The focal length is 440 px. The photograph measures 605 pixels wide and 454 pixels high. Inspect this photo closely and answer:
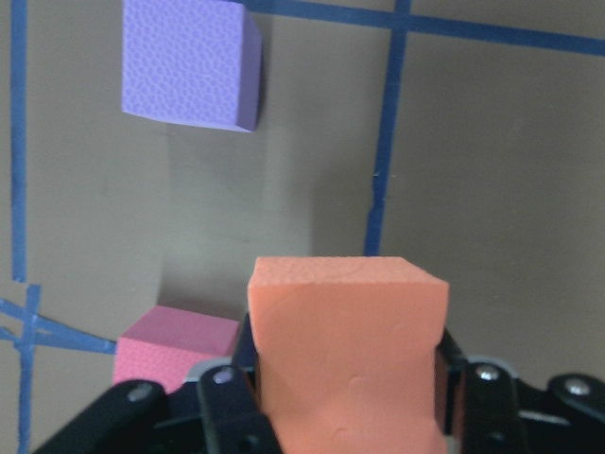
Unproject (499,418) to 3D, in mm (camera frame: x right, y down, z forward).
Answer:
(38, 39, 88)

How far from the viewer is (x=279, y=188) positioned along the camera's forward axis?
29.4cm

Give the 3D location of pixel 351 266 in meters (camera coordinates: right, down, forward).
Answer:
(0.015, 0.015, 0.160)

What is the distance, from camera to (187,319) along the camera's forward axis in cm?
29.0

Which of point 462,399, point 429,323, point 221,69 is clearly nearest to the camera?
point 462,399

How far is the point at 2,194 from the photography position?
0.978 feet

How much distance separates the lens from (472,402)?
9.7cm

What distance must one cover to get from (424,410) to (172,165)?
223 millimetres

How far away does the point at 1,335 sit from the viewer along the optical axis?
1.027 ft

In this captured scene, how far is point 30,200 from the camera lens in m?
0.30

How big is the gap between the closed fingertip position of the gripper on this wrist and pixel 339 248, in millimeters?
142

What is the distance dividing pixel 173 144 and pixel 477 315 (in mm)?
236

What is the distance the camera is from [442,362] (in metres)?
0.12

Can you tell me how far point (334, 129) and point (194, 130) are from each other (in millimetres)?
91

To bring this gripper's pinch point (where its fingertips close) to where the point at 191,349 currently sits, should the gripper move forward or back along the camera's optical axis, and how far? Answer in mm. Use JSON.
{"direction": "forward", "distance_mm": 91}

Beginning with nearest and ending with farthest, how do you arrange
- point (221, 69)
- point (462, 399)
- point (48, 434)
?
point (462, 399)
point (221, 69)
point (48, 434)

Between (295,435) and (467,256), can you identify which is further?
(467,256)

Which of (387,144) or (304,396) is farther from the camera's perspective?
(387,144)

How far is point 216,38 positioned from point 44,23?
143 mm

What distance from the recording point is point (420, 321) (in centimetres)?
13.4

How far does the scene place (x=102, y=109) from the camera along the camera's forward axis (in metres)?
0.29

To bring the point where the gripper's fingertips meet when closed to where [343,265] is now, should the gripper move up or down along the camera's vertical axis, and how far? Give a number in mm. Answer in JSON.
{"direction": "up", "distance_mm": 24}

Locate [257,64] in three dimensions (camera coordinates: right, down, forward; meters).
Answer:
(-0.031, -0.095, 0.261)

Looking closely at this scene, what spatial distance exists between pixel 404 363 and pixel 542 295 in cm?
21.1

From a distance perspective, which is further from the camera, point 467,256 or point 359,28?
point 467,256

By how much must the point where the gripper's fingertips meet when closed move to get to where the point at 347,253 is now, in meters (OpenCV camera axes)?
(0.014, -0.020, 0.141)

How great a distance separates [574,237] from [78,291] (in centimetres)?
33.9
